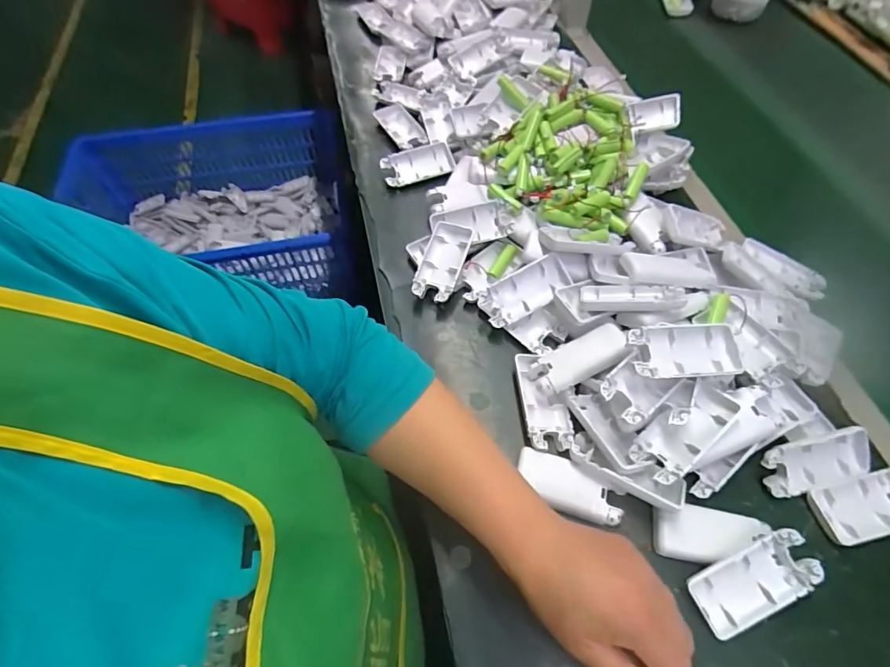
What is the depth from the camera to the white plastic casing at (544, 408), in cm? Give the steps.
Opposite edges: (537, 355), (556, 450)
True span across the view ≈ 9.0 cm
Span in the image = √((556 − 537)² + (450 − 355)²) = 97 px
Focal length ≈ 460 px
Depth = focal length × true span / span in the image = 460 × 9.0 / 97 = 42.7 cm
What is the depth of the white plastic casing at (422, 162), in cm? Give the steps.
Opposite edges: (382, 175), (452, 154)
True span across the view ≈ 9.7 cm
Span in the image = √((452 − 382)² + (175 − 154)²) = 73 px
Depth = focal length × true span / span in the image = 460 × 9.7 / 73 = 61.1 cm
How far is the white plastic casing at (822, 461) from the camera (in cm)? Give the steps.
Opposite edges: (763, 479), (870, 452)
True span across the view ≈ 9.6 cm
Span in the image = √((870 − 763)² + (479 − 452)²) = 110 px
Depth = focal length × true span / span in the image = 460 × 9.6 / 110 = 40.1 cm
